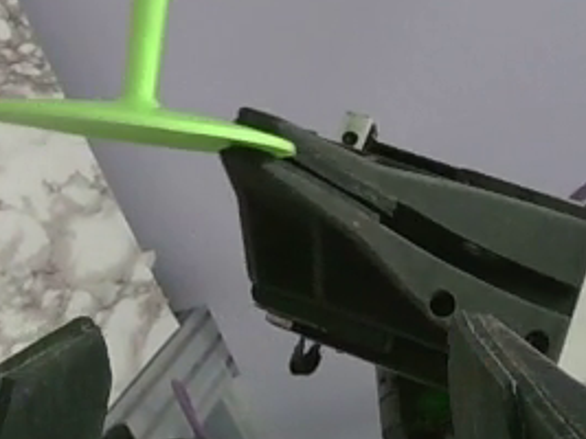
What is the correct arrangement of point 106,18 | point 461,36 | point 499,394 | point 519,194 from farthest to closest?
point 106,18, point 461,36, point 519,194, point 499,394

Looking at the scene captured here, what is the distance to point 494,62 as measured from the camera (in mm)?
758

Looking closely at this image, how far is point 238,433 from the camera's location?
0.94 metres

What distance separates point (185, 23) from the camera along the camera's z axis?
2.702 feet

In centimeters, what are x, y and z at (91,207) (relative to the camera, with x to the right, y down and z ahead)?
(-19.2, -1.1, 82.8)

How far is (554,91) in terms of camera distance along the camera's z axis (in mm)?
753

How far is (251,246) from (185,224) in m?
0.64

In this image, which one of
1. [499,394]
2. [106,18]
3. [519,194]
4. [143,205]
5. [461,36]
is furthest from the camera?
[143,205]

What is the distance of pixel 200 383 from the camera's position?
2.953 feet

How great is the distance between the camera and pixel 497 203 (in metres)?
0.26

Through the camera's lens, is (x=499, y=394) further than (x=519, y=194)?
No

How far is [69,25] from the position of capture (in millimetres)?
859

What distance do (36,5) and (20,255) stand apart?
0.28m

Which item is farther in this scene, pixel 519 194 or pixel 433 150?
pixel 433 150

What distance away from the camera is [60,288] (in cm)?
75.6

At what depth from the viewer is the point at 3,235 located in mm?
713

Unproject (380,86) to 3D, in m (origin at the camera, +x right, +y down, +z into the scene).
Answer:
(0.082, -0.123, 0.795)

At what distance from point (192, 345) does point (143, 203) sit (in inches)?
6.20

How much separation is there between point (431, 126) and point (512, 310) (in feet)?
1.81

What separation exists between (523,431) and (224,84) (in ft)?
2.50

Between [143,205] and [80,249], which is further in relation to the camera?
[143,205]

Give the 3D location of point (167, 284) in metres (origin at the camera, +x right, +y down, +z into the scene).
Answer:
(-0.135, 0.070, 0.938)

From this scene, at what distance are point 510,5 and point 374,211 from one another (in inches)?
21.71
